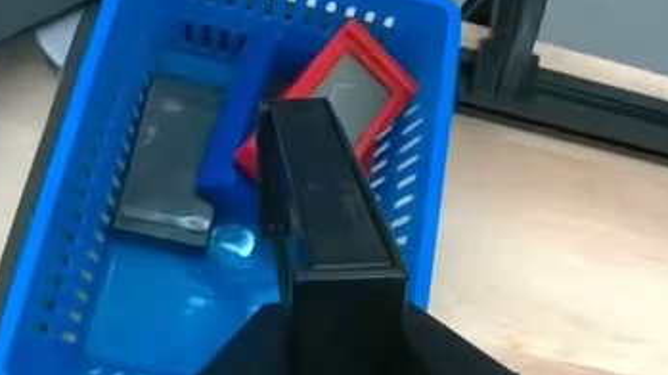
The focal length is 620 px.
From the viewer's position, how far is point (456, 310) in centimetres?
25.0

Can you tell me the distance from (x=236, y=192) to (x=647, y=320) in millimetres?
180

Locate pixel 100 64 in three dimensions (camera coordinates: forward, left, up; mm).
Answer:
(194, 75, 39)

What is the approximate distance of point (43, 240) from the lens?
0.171m

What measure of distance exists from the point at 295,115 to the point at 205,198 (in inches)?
4.11

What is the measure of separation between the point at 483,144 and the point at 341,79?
81 mm

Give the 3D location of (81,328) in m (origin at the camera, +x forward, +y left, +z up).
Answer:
(0.205, 0.087, -0.049)

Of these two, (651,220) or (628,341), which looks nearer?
(628,341)

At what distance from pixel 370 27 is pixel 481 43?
6.8 centimetres

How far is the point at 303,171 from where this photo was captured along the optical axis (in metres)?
0.112

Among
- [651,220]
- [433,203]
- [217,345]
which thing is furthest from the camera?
[651,220]

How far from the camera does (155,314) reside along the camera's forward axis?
0.724ft

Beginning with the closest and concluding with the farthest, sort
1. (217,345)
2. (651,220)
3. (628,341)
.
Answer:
(217,345) → (628,341) → (651,220)

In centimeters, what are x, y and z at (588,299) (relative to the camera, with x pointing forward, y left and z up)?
(26.4, -10.5, -4.7)

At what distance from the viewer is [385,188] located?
234 millimetres

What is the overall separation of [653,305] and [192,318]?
0.192 metres

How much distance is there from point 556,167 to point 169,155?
167mm

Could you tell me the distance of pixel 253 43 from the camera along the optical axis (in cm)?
23.9

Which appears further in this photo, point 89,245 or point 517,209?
point 517,209

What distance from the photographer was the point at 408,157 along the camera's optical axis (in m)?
0.223

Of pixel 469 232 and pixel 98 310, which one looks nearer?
pixel 98 310

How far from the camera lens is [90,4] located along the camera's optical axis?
233 millimetres

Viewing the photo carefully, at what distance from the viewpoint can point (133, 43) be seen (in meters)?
0.221
